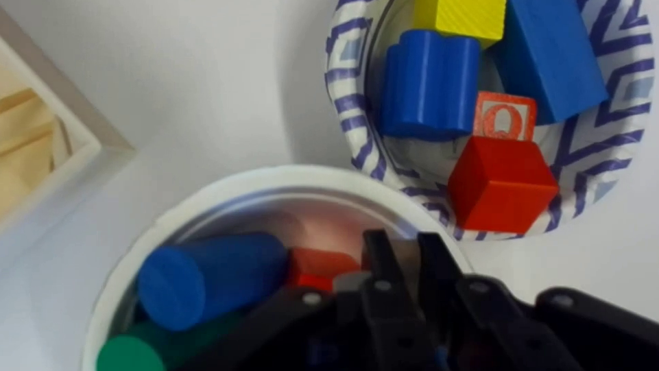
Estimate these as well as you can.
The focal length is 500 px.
[request] At what distance from the camera does the yellow cube at pixel x=463, y=5 appear?
[reply] 21.1 centimetres.
[request] At what distance from the camera does the small letter block at pixel x=503, y=117 appear?
[reply] 22.3 centimetres.
[request] At what distance from the camera does the green cylinder at pixel x=131, y=369 appear?
[reply] 15.6 centimetres.
[request] At what distance from the camera does the patterned bowl at pixel x=347, y=91 appear?
[reply] 20.6 centimetres.
[request] At what distance from the camera does the blue cylinder at pixel x=230, y=272 appear?
[reply] 16.9 centimetres.
[request] At what distance from the camera does the red cube at pixel x=500, y=188 appear?
[reply] 19.6 centimetres.
